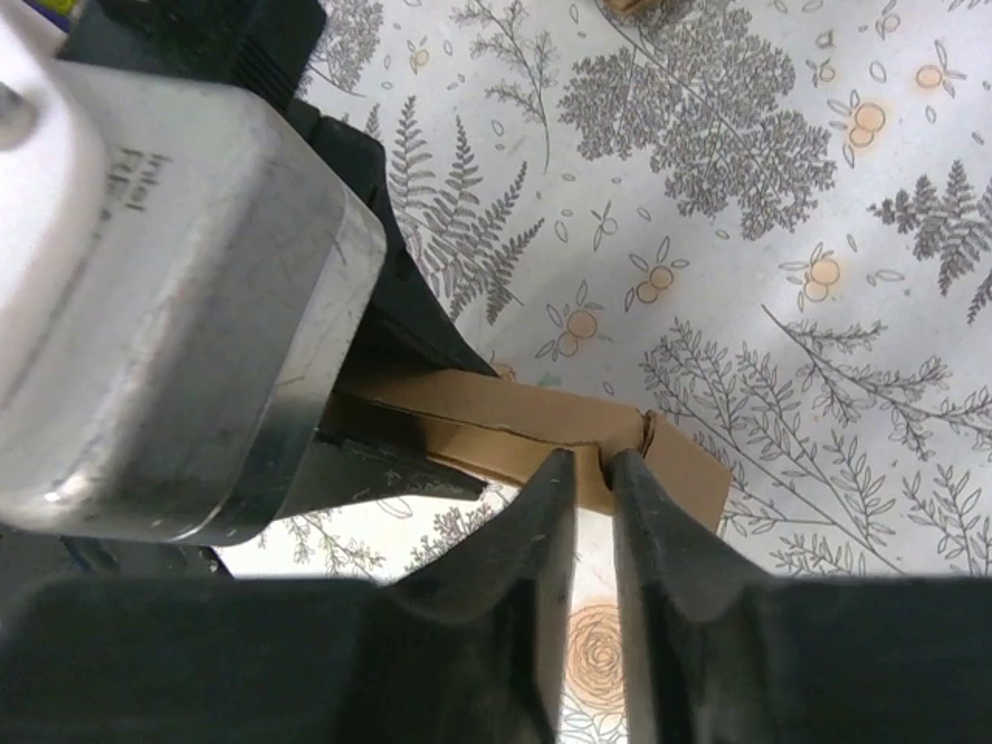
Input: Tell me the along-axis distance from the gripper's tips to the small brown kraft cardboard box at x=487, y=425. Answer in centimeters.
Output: 1.6
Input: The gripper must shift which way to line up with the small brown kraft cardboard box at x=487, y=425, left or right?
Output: left
